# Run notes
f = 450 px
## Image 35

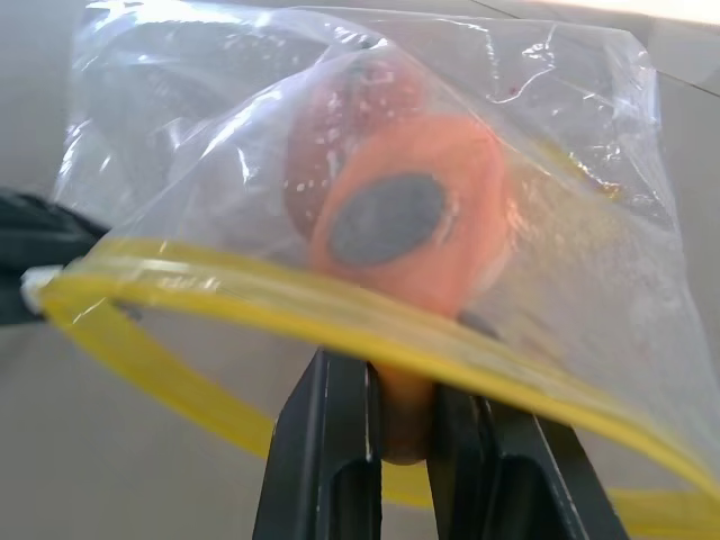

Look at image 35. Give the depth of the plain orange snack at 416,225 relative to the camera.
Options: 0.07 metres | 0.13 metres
0.07 metres
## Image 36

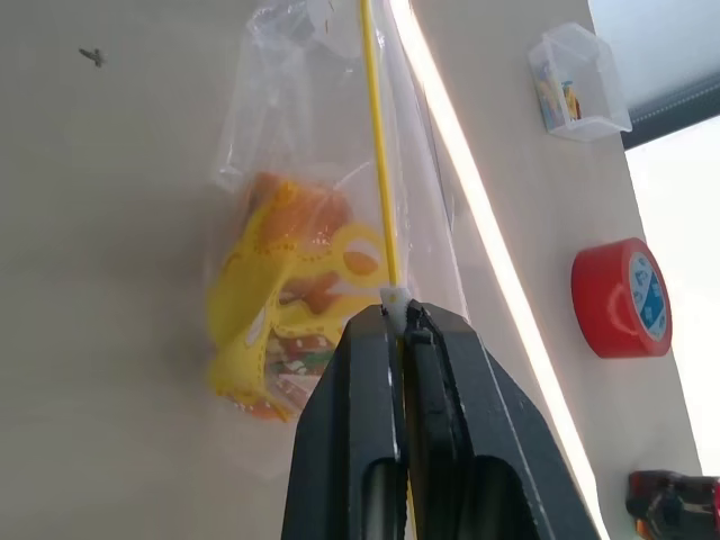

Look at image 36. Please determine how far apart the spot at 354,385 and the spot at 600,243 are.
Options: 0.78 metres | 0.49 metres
0.49 metres
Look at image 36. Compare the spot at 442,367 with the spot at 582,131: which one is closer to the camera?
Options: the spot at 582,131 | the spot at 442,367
the spot at 442,367
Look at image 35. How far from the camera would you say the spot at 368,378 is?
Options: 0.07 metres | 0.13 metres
0.07 metres
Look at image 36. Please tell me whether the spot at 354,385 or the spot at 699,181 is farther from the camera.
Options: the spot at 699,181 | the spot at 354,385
the spot at 699,181
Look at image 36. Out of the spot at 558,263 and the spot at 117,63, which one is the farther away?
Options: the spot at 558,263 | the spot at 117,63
the spot at 558,263
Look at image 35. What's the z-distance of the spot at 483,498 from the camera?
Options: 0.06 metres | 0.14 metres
0.06 metres
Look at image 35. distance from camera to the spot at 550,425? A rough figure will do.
0.06 metres
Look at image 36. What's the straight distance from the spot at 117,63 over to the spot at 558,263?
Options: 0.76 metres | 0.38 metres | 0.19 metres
0.38 metres
